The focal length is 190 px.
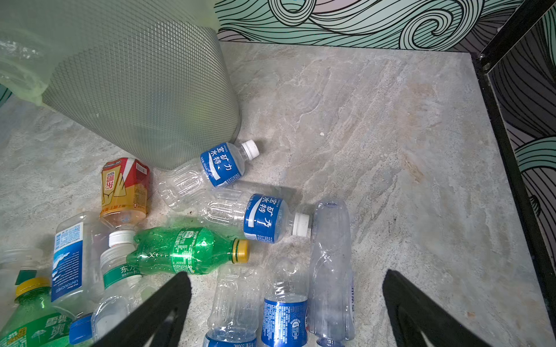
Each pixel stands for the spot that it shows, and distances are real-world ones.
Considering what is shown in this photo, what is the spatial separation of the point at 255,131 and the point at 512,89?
550 millimetres

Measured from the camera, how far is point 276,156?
374 millimetres

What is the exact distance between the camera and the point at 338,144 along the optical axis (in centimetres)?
37.6

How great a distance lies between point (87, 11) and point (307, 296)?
0.355m

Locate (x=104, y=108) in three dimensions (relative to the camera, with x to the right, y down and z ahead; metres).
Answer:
(-0.198, -0.063, 0.213)

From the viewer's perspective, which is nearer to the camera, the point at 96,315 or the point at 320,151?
the point at 96,315

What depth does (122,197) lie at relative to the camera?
302 mm

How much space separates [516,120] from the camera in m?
0.400

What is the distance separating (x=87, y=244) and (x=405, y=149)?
20.88 inches

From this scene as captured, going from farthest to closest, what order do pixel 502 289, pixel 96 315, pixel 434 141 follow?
pixel 434 141 > pixel 502 289 > pixel 96 315

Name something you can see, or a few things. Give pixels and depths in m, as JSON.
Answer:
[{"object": "bin", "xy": [135, 90], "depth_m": 0.209}]

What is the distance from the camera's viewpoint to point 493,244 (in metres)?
0.289

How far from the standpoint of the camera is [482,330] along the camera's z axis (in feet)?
0.822

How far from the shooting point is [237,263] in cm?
30.2

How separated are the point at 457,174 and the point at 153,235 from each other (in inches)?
19.30

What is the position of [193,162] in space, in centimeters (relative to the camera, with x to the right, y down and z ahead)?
(-14.6, -1.1, 31.1)

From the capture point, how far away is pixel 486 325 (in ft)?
0.828

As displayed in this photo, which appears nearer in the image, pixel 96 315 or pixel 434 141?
pixel 96 315
